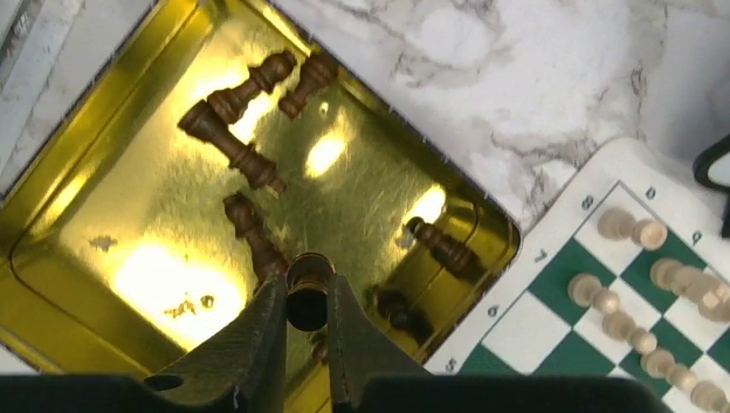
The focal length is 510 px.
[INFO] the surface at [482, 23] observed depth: 24.8 centimetres
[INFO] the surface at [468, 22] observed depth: 24.7 centimetres
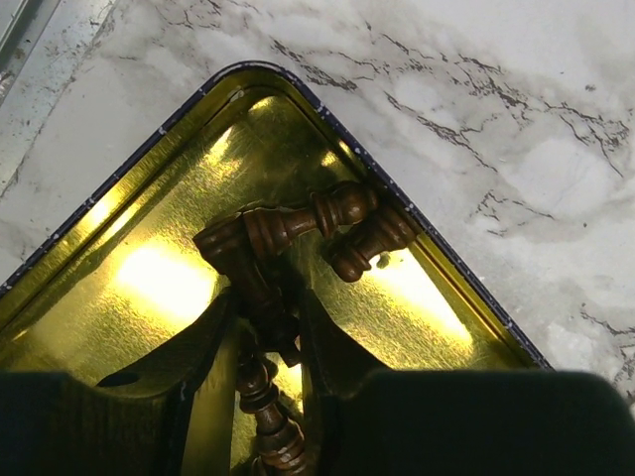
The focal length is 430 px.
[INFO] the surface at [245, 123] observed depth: 14.1 centimetres
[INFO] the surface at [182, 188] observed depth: 14.4 centimetres
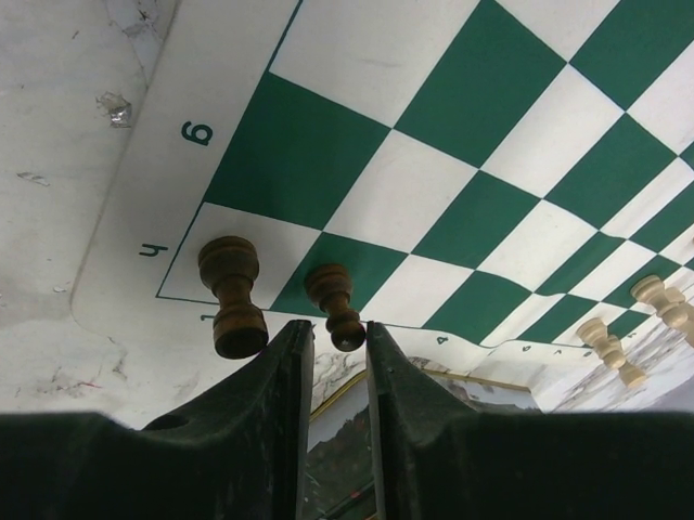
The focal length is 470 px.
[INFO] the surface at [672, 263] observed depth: 24.7 centimetres
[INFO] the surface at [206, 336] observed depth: 16.0 centimetres
